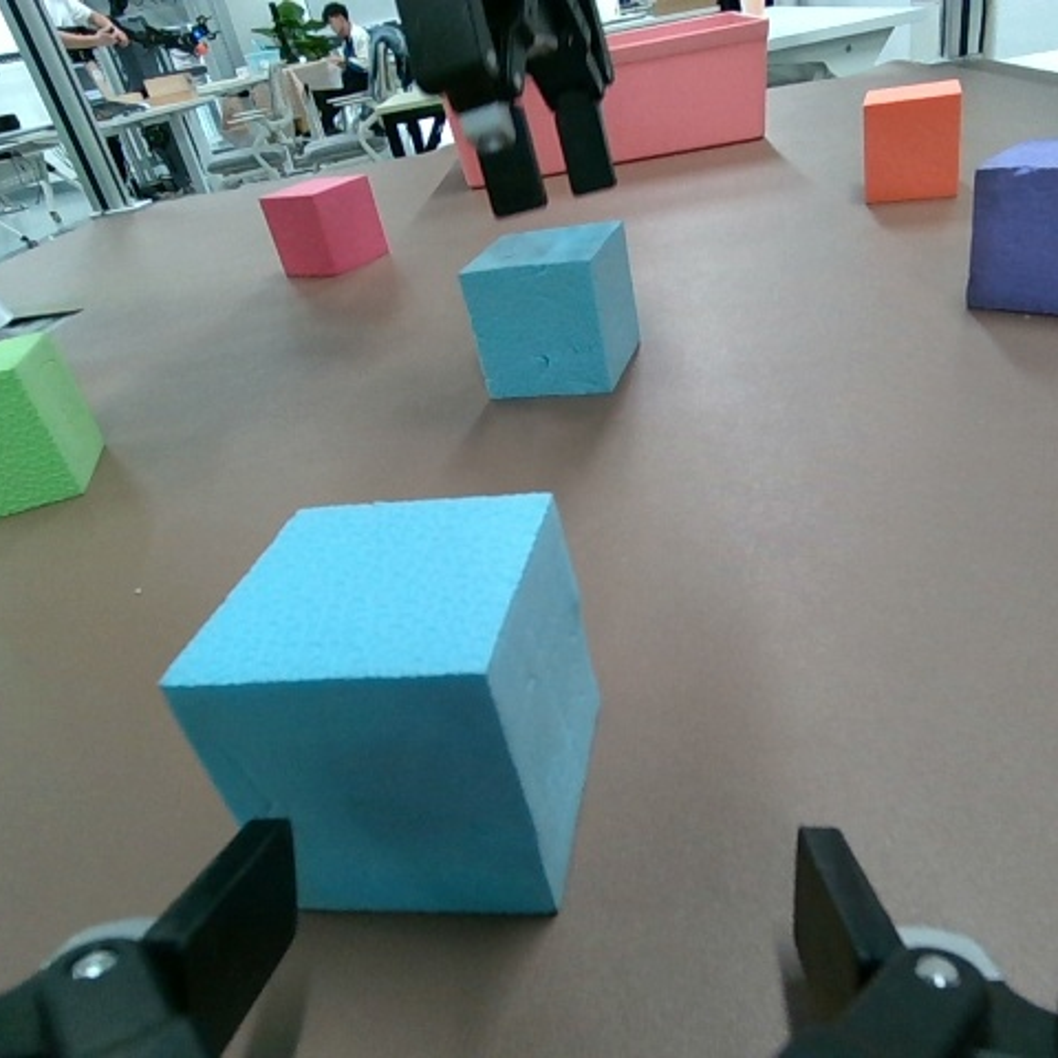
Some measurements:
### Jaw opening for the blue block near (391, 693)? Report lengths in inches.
3.5 in

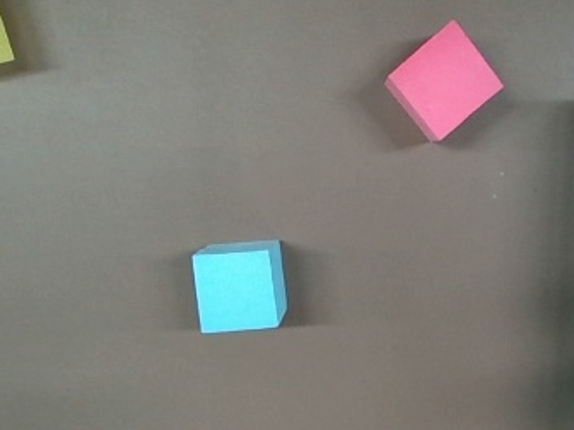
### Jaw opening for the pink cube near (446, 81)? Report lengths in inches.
2.5 in

